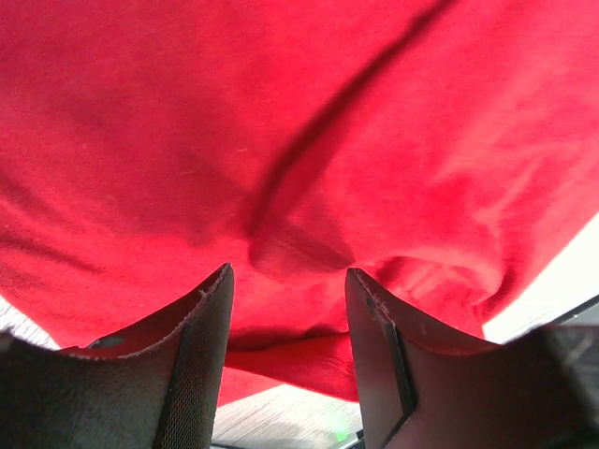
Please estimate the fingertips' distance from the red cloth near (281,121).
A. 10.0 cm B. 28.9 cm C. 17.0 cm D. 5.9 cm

D

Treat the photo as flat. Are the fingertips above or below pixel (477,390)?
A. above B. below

A

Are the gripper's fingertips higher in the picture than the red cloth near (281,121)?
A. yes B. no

B

